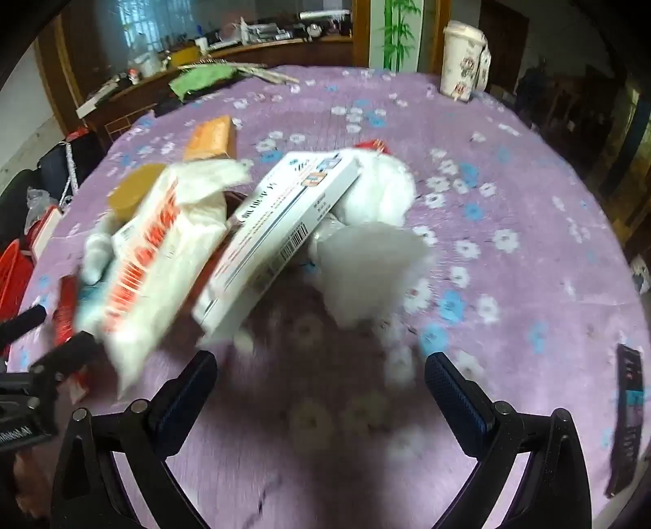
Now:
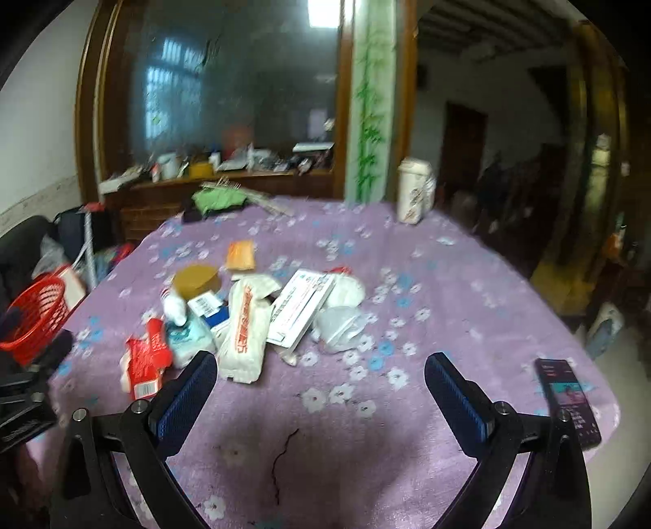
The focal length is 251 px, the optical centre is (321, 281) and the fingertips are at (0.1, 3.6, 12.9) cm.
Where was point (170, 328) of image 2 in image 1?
[81, 290]
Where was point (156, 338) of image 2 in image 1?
[63, 313]
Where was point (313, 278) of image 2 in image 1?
[313, 162]
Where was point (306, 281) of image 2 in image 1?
[299, 168]
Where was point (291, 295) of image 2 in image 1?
[263, 197]
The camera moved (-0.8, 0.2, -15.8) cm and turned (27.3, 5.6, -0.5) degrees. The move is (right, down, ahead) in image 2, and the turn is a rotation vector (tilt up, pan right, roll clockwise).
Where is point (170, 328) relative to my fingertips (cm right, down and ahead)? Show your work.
Same point in image 1: (81, 290)
Lens distortion: too large to triangulate
Estimated depth ≈ 25.3 cm
Right of the camera ≈ -17.7 cm
Down from the camera ≈ 5.5 cm
Offset = (right, down, depth) - fingertips = (-17.7, 5.5, 25.3) - (0.1, 3.6, 12.9) = (-17.8, 1.9, 12.4) cm
Between the fingers? no
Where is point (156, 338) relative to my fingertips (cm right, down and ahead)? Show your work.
Same point in image 1: (63, 313)
Lens distortion: too large to triangulate
Estimated depth ≈ 21.5 cm
Right of the camera ≈ -17.1 cm
Down from the camera ≈ 6.0 cm
Offset = (right, down, depth) - fingertips = (-17.1, 6.0, 21.5) - (0.1, 3.6, 12.9) = (-17.2, 2.4, 8.6) cm
Between the fingers? no
